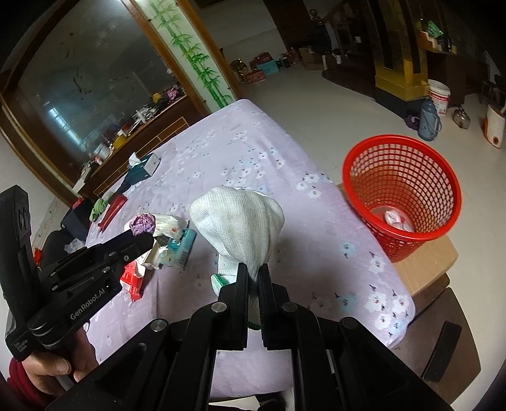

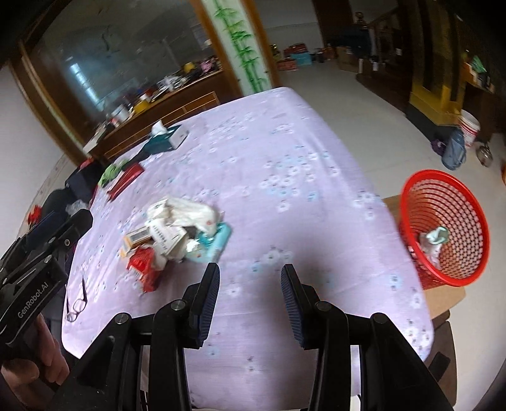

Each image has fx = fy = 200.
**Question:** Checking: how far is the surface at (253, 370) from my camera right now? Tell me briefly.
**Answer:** 7.5 in from the camera.

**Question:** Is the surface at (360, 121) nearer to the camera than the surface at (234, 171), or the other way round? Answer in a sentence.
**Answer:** It looks like the surface at (234, 171) is nearer.

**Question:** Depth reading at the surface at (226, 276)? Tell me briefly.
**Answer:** About 11.3 in.

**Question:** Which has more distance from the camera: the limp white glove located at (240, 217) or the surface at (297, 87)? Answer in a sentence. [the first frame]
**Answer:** The surface at (297, 87) is further away.

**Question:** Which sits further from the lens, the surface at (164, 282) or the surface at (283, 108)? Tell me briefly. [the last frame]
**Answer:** Farther: the surface at (283, 108)

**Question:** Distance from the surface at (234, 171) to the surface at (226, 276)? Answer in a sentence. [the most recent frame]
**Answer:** The distance is about 9.1 in.

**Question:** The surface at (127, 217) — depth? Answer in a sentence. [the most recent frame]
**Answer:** Its depth is about 18.5 in.

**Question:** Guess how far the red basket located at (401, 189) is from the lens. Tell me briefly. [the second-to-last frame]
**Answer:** Somewhere near 12.4 in.

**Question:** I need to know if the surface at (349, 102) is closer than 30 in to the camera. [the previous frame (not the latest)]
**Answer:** no

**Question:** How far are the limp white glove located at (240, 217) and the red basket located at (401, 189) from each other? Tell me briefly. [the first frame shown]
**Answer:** About 15.1 in apart.

